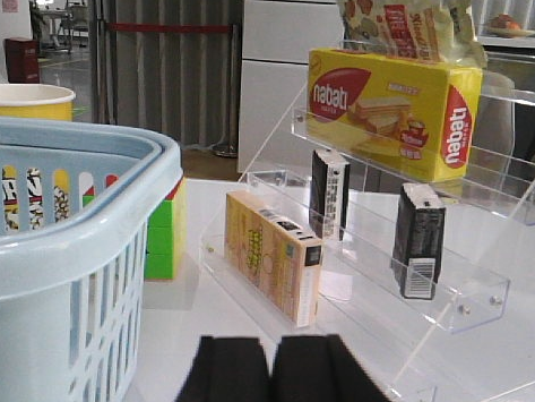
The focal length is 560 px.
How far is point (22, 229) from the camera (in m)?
0.417
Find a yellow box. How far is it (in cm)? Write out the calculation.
Position in the image: (400, 112)
Endpoints: (382, 163), (397, 59)
Size in the image = √((397 − 382)² + (163 − 59)²) = 105 px
True size ≈ 9.0 cm
Distance from the camera = focal length × true size ÷ size in the image = 560 × 9.0 ÷ 105 = 48.0 cm
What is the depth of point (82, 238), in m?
0.219
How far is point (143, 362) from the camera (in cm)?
45.3
